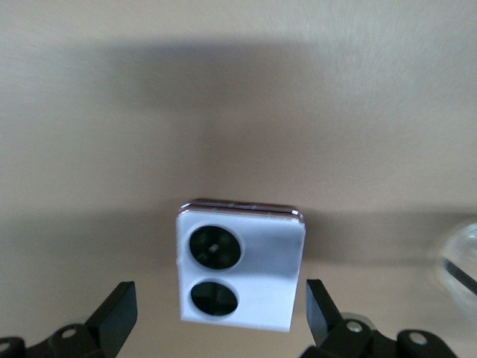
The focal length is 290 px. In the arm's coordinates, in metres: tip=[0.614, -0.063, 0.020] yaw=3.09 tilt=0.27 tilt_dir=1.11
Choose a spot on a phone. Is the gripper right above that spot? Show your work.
Phone: pixel (240, 268)
Where the gripper would land: (226, 264)
Error right in the image ≈ 0.009 m
Error up in the image ≈ -0.004 m
Image right, in the arm's axes = (cos(yaw), sin(yaw)) = (cos(3.09), sin(3.09)) = (-0.999, 0.052)
Image up, in the arm's axes = (-sin(yaw), cos(yaw)) = (-0.052, -0.999)
Move = error right × image right + error up × image up = 0.009 × (-0.999, 0.052) + (-0.004) × (-0.052, -0.999) = (-0.009, 0.004) m
Target = tip + move = (0.614, -0.063) + (-0.009, 0.004) = (0.605, -0.059) m
Length of the move = √((-0.009)² + 0.004²) = 0.010 m
Lined up (within 0.02 m)? 0.010 < 0.02, so yes
